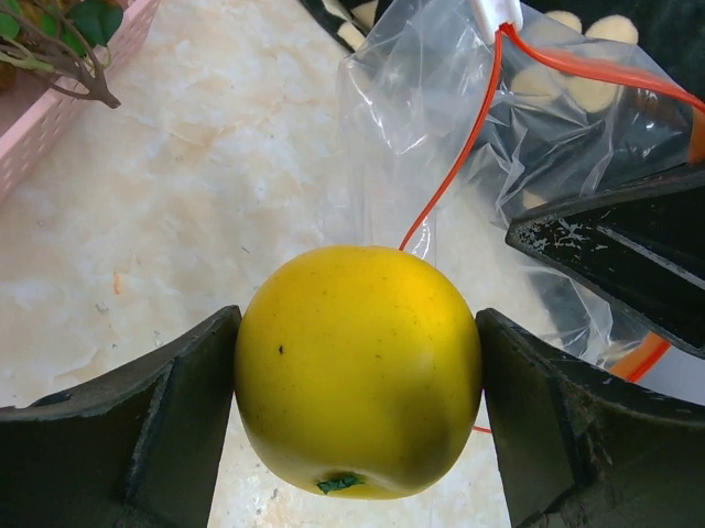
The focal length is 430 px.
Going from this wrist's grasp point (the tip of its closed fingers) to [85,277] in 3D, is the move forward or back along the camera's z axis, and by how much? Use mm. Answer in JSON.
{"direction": "forward", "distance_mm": 113}

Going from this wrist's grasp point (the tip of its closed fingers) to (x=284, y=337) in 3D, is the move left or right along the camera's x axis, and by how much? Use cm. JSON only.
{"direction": "left", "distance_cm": 2.0}

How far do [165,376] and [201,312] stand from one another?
21.8 centimetres

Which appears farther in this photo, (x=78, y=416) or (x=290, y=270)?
(x=290, y=270)

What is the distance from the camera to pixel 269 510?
0.939 feet

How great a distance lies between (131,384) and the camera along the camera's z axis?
8.3 cm

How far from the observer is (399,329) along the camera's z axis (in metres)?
0.107

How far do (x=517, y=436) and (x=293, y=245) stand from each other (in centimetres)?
27.1

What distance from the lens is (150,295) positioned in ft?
0.923

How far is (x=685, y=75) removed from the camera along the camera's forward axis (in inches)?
15.13

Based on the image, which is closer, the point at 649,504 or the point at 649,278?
the point at 649,504

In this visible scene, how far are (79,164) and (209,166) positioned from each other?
86mm

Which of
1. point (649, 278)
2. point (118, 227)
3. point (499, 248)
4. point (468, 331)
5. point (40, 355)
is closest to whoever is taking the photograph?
point (468, 331)

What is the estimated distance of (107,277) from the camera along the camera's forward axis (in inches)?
10.60

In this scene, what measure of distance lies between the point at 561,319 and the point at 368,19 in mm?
424

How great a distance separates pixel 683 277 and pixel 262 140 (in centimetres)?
31.4

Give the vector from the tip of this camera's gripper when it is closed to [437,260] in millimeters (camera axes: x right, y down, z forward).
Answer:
(83, -24, 305)

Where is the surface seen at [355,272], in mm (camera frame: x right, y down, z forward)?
(-1, 2, 116)

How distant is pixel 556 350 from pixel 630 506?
0.138 feet

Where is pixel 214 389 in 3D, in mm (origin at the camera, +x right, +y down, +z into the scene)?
(-40, 35, 119)

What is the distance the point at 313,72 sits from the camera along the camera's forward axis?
42.5 centimetres

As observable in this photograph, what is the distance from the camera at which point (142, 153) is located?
0.998ft

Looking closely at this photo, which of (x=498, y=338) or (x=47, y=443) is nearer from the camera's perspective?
(x=47, y=443)

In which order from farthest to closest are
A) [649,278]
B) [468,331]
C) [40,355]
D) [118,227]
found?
1. [118,227]
2. [40,355]
3. [649,278]
4. [468,331]

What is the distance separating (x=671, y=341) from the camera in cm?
14.9

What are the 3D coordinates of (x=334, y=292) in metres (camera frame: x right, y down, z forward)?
(-0.006, 0.007, 0.112)

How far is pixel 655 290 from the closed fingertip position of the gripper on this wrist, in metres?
0.107
